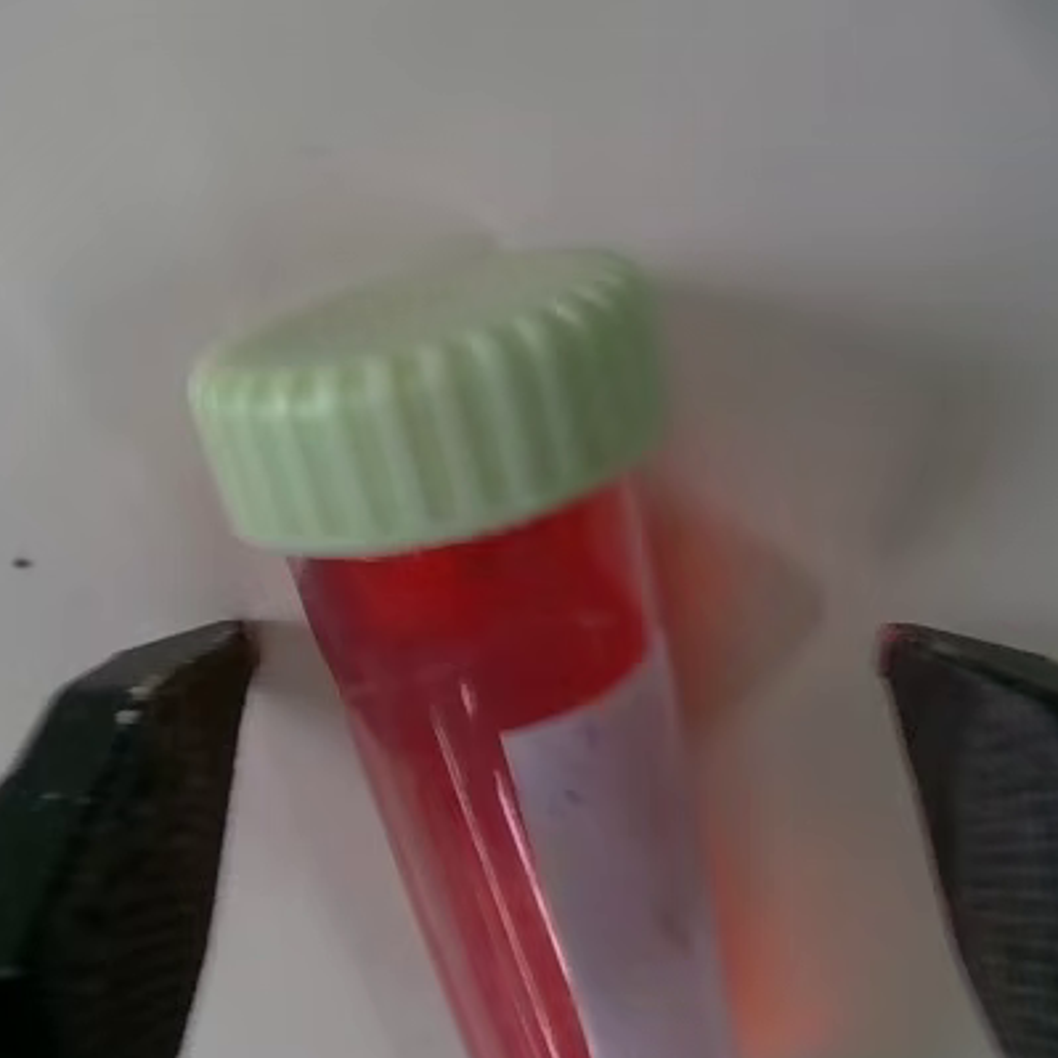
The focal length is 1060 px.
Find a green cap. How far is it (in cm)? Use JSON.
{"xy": [428, 430], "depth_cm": 7.0}
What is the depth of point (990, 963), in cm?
8.6
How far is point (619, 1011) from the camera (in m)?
0.094
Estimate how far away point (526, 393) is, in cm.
7.1
